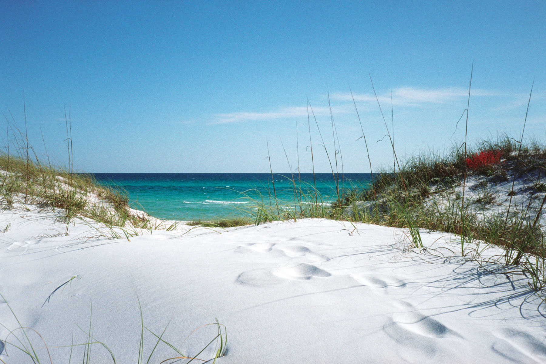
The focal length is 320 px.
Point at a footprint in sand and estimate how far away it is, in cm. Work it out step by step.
Pixel: (420, 322)
Opposite edges: (395, 312), (461, 336)
Span in the image = √((461 − 395)² + (336 − 312)²) = 70 px
Physical span ≈ 32.0 cm
Distance = focal length × physical span / span in the image = 320 × 32.0 / 70 = 146.3 cm
